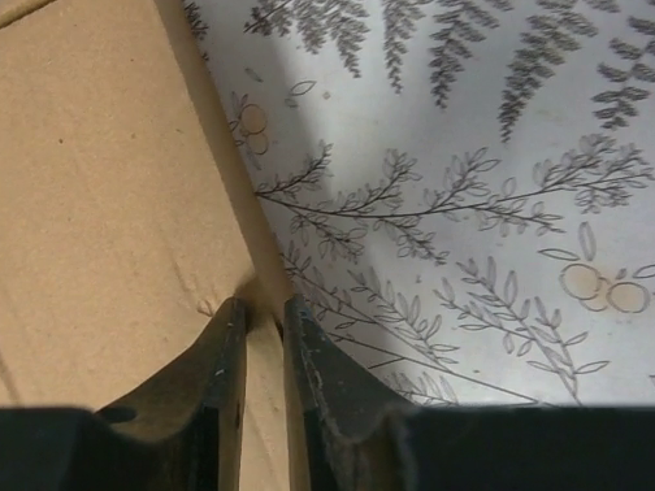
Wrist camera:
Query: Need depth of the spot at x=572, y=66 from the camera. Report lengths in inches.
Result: 5.1
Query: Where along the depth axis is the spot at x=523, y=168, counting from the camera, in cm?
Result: 14.3
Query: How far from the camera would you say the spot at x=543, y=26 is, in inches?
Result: 5.1
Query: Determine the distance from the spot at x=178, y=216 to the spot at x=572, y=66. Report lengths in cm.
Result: 9.9
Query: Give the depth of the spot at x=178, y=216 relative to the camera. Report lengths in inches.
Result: 5.7
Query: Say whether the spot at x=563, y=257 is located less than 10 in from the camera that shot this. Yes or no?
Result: yes
